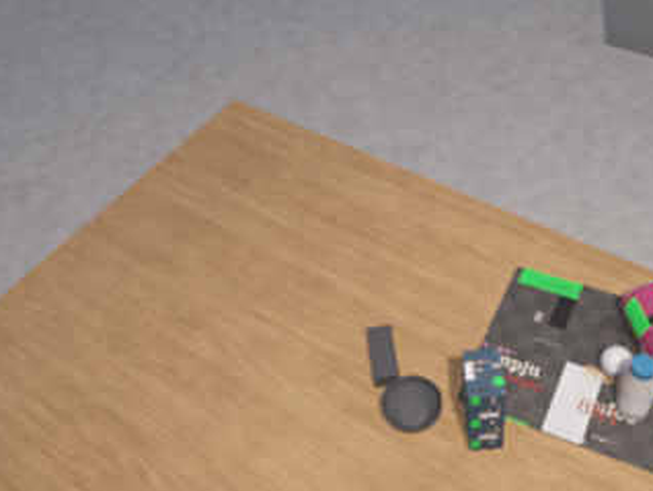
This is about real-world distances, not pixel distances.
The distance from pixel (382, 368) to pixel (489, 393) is 20.9 cm.
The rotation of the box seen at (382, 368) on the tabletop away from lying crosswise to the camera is 85°.
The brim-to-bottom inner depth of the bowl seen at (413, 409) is 3.2 cm.
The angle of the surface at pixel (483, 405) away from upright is 1°.
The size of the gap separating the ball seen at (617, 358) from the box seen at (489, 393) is 15.0 cm.
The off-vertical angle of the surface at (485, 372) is 90°.
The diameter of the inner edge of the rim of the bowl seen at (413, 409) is 7.9 cm.
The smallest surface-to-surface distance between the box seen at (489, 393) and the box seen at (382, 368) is 9.4 cm.
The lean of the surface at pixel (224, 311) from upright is 90°.
